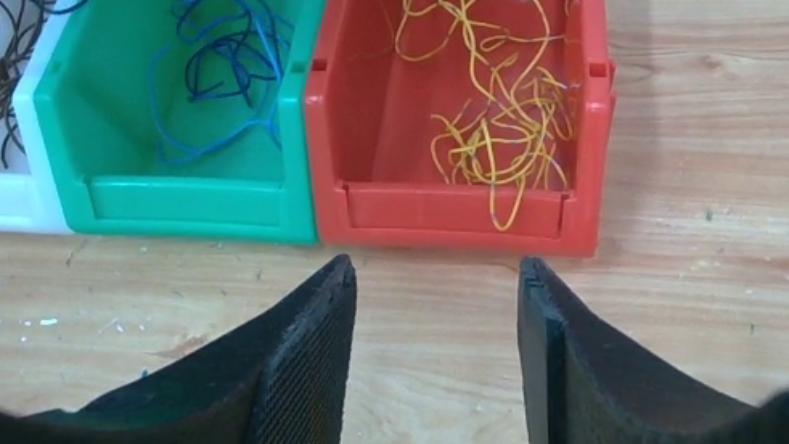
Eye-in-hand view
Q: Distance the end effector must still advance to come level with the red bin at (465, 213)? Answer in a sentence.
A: Measured along the approach axis, the fingertips are short of the red bin at (465, 213) by 0.097 meters.
